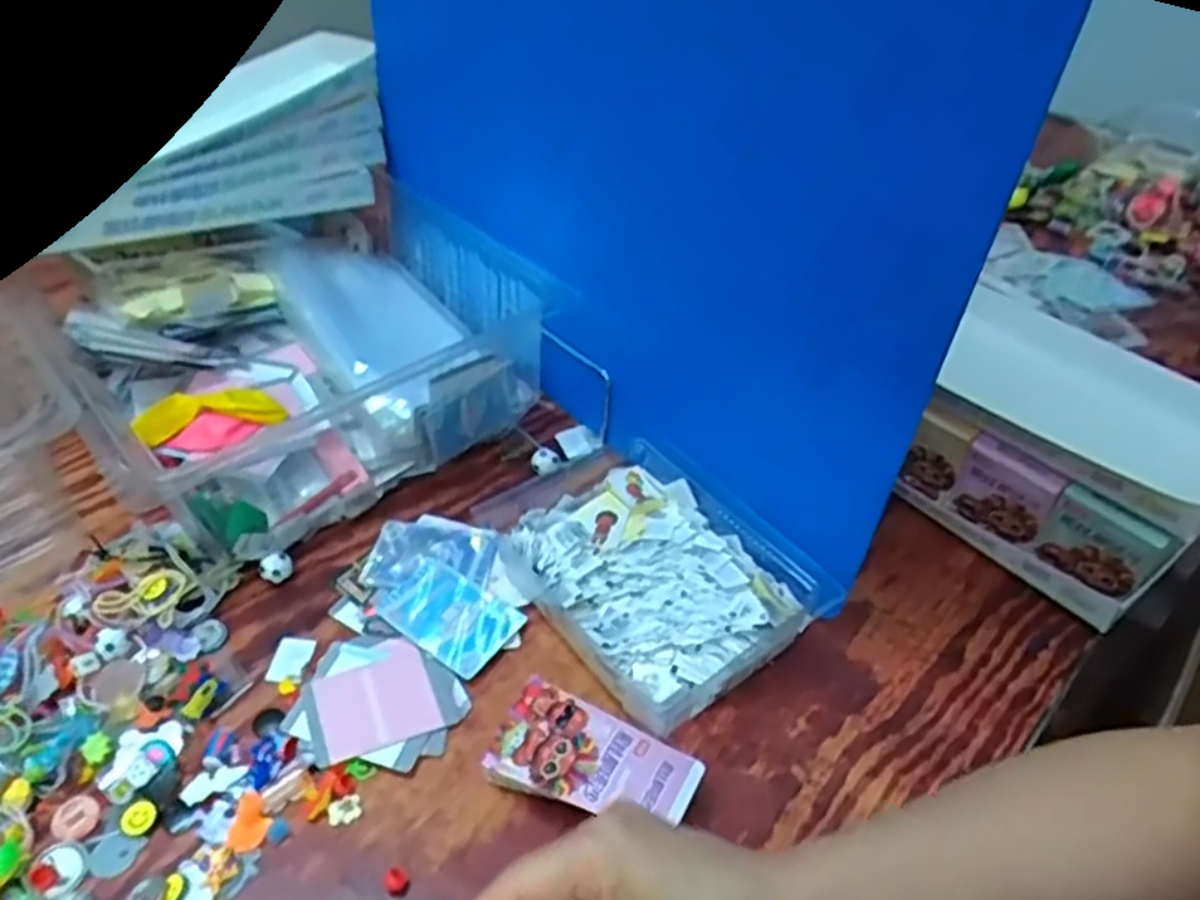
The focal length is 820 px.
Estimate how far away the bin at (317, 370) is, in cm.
73.2
